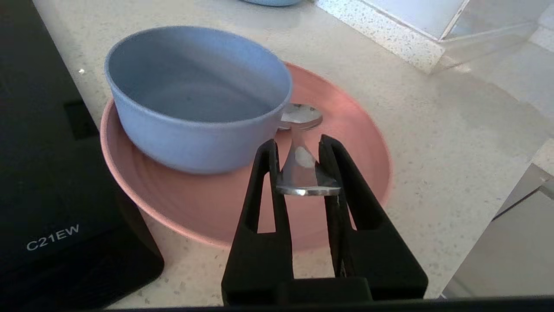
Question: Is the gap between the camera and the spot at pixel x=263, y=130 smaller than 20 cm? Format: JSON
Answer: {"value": true}

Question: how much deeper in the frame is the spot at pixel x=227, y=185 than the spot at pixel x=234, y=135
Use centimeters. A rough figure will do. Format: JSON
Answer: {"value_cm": 4}

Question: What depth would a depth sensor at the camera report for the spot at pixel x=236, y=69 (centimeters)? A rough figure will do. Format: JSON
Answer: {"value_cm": 22}

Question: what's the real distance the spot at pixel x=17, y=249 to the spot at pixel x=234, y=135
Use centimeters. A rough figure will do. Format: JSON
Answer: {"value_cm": 12}

